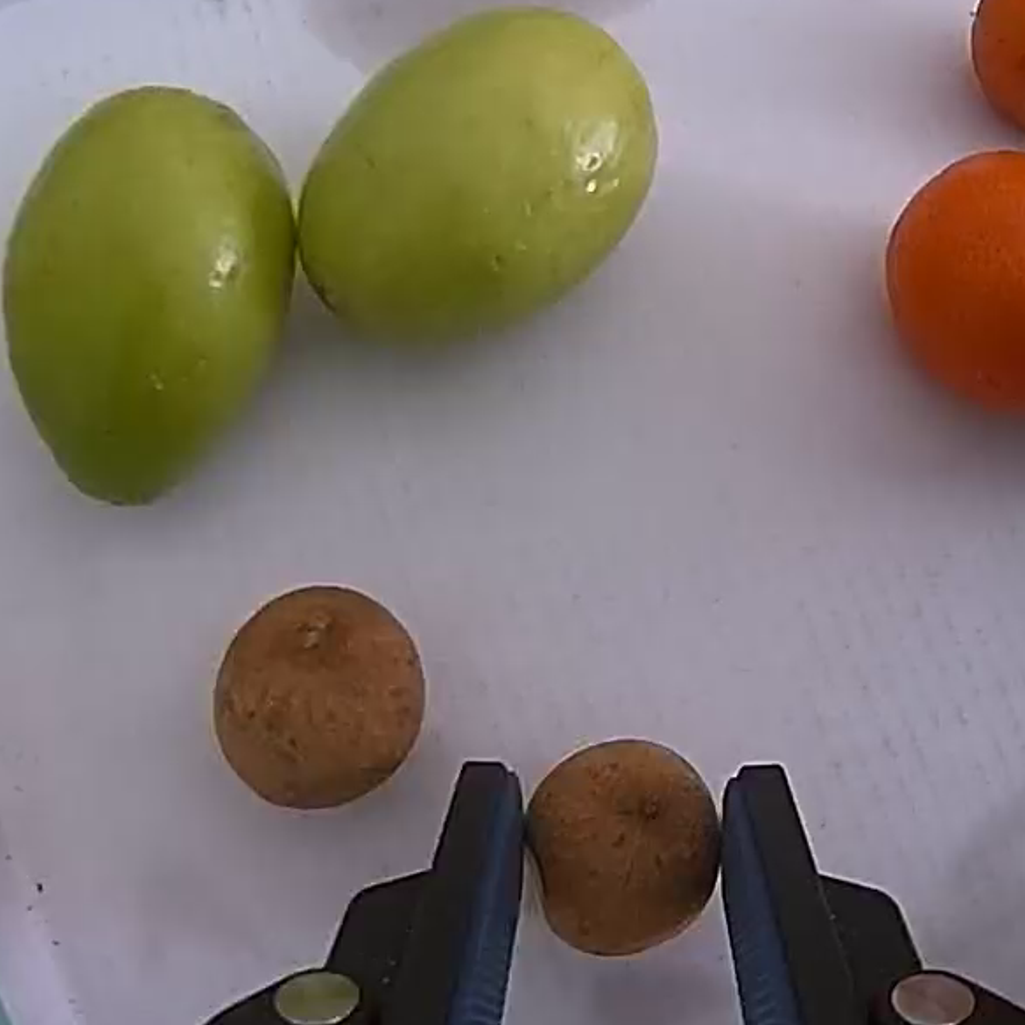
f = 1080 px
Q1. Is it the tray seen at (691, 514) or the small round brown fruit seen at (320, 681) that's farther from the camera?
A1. The tray.

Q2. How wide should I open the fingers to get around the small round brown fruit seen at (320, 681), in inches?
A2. 1.0 in.

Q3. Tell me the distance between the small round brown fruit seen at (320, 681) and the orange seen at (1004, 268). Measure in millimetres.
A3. 101 mm.

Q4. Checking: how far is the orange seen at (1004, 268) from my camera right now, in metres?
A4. 0.135 m.

